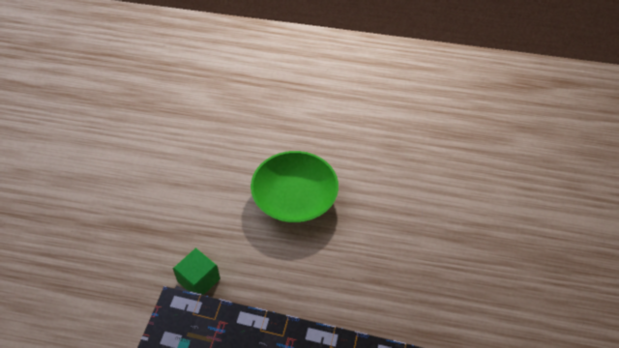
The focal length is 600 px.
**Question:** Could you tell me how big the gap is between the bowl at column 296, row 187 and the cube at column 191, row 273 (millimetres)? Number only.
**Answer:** 83

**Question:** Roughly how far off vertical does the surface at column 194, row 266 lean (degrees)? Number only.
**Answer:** 90

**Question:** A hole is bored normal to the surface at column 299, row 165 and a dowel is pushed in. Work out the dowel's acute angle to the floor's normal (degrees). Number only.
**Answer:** 42

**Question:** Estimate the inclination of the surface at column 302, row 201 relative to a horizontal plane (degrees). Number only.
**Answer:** 0

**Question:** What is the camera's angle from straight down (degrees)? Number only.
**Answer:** 37

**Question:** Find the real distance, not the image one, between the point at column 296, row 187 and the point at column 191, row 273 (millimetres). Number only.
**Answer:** 169

